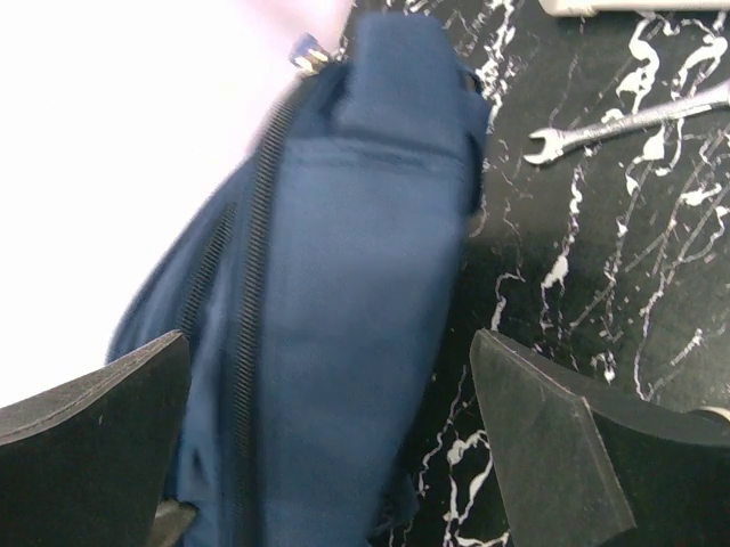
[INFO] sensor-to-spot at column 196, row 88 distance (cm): 58.4
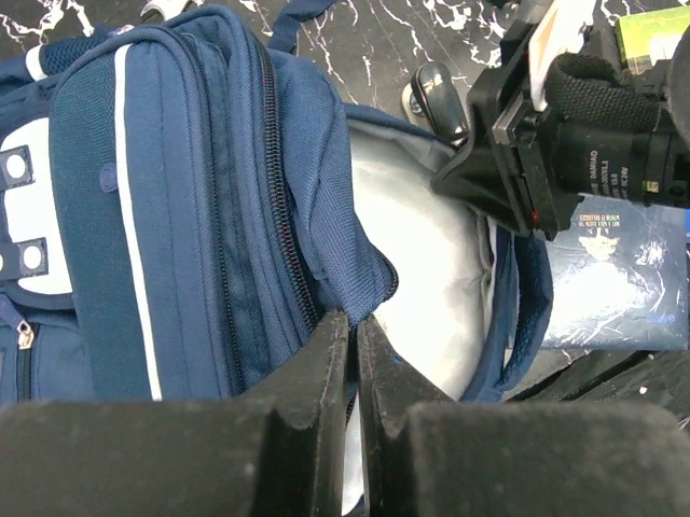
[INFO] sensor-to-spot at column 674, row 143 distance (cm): 18.1
